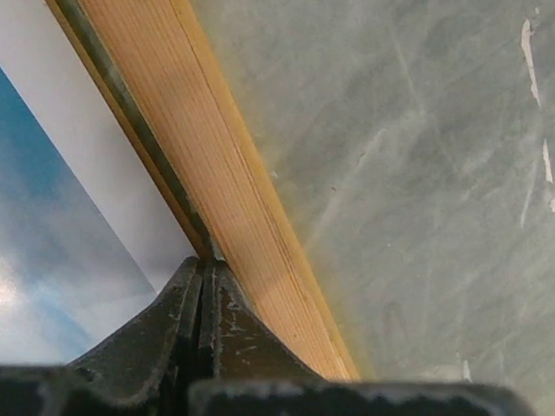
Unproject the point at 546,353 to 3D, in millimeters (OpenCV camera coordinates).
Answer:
(107, 58, 238)

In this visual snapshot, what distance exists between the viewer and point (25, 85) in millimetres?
110

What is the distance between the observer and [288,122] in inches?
5.71

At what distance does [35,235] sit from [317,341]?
8.7 centimetres

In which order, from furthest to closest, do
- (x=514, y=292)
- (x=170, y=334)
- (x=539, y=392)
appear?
(x=539, y=392) > (x=514, y=292) > (x=170, y=334)

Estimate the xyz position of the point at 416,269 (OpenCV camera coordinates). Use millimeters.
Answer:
(44, 20, 187)

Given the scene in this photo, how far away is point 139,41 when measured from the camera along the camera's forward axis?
11.0 centimetres

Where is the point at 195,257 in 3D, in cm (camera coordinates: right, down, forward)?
(-2.1, 1.2, 14.3)

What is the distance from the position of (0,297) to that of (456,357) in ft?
0.528

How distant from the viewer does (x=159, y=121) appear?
0.119 m

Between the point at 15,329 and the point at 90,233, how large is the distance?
0.032 meters

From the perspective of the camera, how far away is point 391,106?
15.4cm

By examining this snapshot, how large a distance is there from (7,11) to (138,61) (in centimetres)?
2.6

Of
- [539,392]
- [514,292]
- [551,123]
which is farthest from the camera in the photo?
[539,392]

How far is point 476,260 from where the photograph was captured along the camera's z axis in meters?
0.196

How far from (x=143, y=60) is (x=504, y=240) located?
13.8 centimetres

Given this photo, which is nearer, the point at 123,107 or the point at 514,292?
the point at 123,107

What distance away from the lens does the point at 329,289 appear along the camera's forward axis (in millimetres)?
177

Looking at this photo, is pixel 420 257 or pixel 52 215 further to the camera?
pixel 420 257

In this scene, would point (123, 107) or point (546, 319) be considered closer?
point (123, 107)

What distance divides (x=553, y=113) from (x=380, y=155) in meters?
0.058

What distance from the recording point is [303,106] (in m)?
0.145

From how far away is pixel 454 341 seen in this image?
21.3cm
